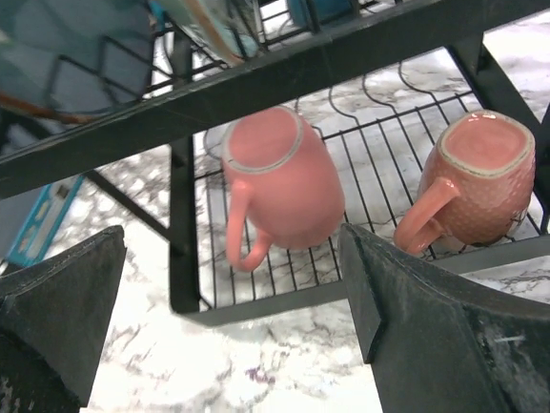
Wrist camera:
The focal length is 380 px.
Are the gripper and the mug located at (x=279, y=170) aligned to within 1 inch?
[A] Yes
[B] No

[B]

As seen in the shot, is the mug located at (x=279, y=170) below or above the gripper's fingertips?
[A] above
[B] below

[A]

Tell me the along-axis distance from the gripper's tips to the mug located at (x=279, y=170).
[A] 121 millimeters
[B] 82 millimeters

[B]

